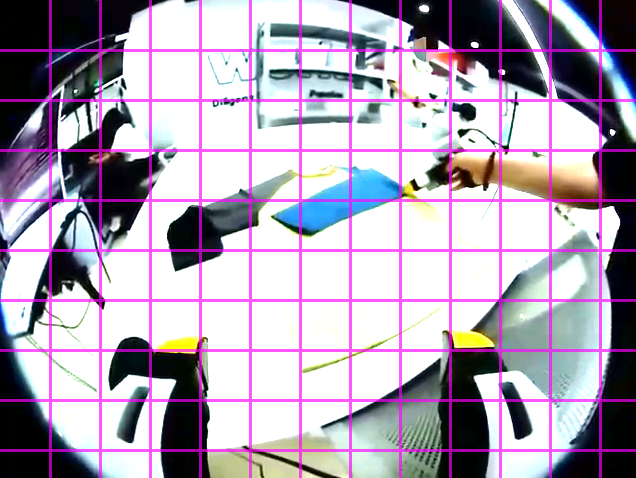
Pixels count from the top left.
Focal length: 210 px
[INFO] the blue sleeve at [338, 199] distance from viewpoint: 40 cm
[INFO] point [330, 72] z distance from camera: 228 cm
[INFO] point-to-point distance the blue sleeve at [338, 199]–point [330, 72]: 291 cm
